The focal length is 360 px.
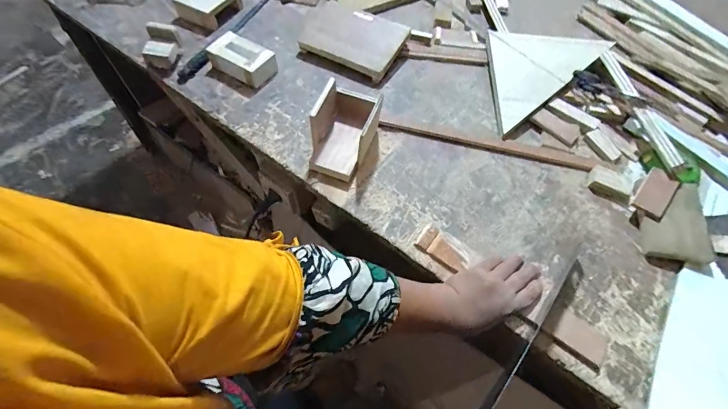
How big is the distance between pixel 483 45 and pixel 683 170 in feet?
1.35

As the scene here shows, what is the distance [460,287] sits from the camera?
463mm

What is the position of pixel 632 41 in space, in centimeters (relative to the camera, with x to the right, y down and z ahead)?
(58.1, -35.4, 78.6)

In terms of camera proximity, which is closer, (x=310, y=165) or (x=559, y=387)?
(x=310, y=165)

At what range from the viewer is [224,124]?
2.027ft

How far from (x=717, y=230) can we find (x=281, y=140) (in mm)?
693

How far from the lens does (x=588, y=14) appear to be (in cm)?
82.1

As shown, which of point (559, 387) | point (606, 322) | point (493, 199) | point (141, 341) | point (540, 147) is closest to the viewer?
point (141, 341)

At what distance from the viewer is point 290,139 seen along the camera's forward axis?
602 mm

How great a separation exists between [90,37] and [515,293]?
1.35 meters

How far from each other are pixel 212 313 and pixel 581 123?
67.8 centimetres

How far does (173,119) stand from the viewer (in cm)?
119.6

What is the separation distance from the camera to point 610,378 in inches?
17.69

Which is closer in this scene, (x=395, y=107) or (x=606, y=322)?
(x=606, y=322)

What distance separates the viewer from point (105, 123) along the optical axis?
1756 millimetres

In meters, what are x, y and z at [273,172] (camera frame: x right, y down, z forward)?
(-0.184, -0.066, 0.741)

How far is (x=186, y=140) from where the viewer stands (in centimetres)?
127.9

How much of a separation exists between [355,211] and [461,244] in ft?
0.53

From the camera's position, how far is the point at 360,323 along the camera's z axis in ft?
1.13

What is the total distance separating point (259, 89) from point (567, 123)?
1.838 ft

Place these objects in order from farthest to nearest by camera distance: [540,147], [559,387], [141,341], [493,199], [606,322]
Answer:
[559,387] > [540,147] > [493,199] > [606,322] > [141,341]

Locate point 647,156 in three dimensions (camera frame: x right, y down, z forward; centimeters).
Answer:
(48.4, -8.2, 61.8)

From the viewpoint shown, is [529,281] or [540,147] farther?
[540,147]
